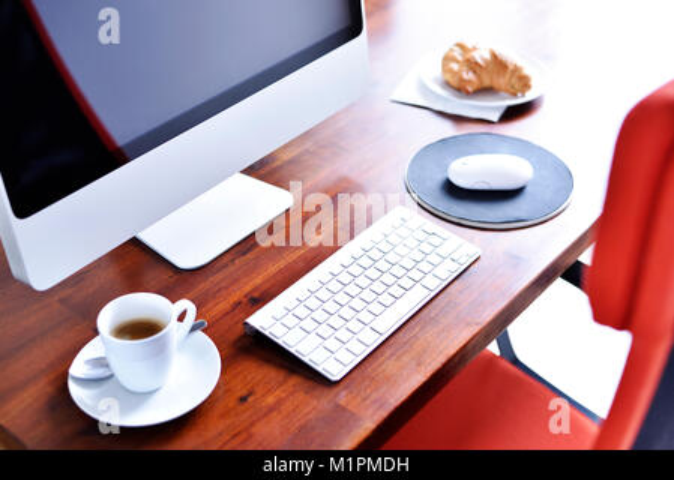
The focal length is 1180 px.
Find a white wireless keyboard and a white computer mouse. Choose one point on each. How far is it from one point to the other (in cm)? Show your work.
White wireless keyboard: pixel (364, 291), depth ≈ 130.9 cm
White computer mouse: pixel (490, 171), depth ≈ 143.4 cm
Gap across the image ≈ 21.0 cm
Depth gap = 143.4 - 130.9 = 12.5 cm
Distance = √(gap across the image² + depth gap²) = √(21.0² + 12.5²) = 24.4 cm
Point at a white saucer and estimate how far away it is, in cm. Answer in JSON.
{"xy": [156, 402], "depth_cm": 119.4}
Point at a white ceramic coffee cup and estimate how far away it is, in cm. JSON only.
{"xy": [149, 350], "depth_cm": 116.3}
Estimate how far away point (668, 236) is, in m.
0.986
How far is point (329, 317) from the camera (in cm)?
127.7
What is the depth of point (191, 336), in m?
1.258
